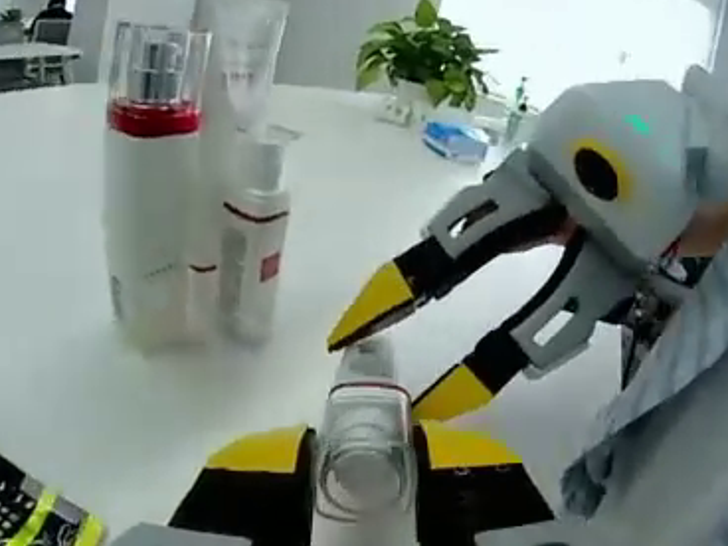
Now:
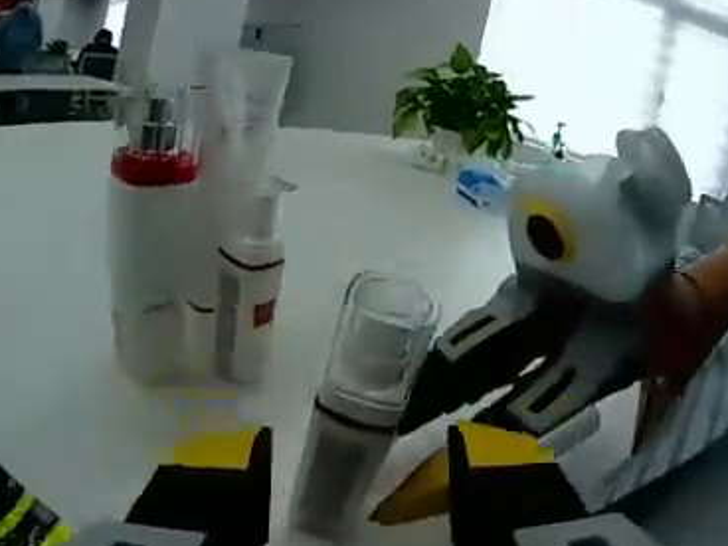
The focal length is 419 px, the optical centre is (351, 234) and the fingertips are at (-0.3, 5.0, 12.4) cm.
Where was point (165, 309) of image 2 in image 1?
[168, 271]
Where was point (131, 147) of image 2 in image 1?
[129, 97]
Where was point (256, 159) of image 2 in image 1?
[255, 107]
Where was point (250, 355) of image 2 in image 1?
[257, 312]
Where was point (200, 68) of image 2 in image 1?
[202, 11]
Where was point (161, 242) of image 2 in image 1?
[161, 198]
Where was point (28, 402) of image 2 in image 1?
[28, 387]
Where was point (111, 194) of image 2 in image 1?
[108, 149]
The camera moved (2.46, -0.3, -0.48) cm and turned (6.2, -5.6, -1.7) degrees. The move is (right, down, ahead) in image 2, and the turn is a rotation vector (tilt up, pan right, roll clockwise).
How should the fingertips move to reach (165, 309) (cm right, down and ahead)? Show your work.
In image 1: (168, 271)
Lens distortion: too large to triangulate
Estimated depth ≈ 19.6 cm
Right of the camera ≈ -9.5 cm
Down from the camera ≈ 3.8 cm
From the fingertips = (right, down, depth) - fingertips = (-9.5, 3.8, 19.6) - (-0.3, 5.0, 12.4) = (-9.2, -1.2, 7.2) cm
Between the fingers? no
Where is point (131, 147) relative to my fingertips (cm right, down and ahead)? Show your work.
In image 1: (129, 97)
Lens distortion: large, but it has little effect on this depth
Corrected for the turn = (129, 97) rotated by (-6.2, 5.6, 1.7) degrees = (188, 145)
Disparity in x = 188 - 131 = 57 px
Pixels from centre = 188 - 351 = -163 px
Depth = (focal length * move right - pixels from centre * move ahead) / disparity = (419 * 2.46 - (-163) * (-0.48)) / 57 = (1030.74 - 78.24) / 57 = 952.5 / 57 = 16.7 cm
Right of the camera ≈ -9.9 cm
Down from the camera ≈ -3.9 cm
From the fingertips = (right, down, depth) - fingertips = (-9.9, -3.9, 16.7) - (-0.3, 5.0, 12.4) = (-9.6, -8.9, 4.3) cm
Between the fingers? no
